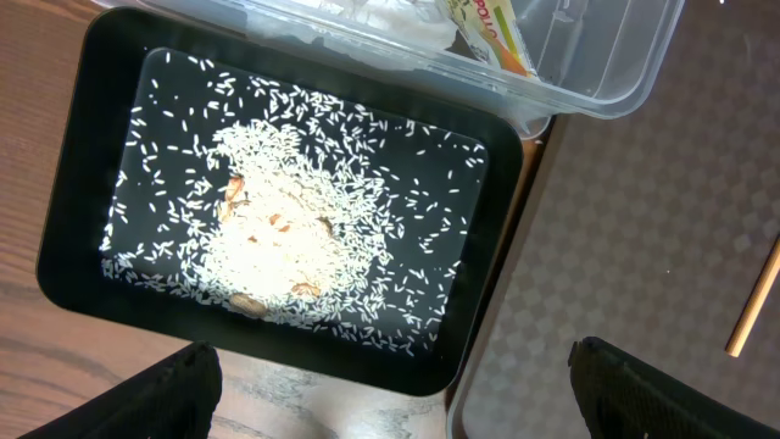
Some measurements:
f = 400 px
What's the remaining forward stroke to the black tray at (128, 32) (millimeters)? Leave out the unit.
199

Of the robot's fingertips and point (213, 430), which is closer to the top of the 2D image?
the robot's fingertips

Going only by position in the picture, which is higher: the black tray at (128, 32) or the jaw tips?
the black tray at (128, 32)

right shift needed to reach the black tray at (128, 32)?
no

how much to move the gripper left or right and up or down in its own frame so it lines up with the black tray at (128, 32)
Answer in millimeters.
left by 164, up by 70

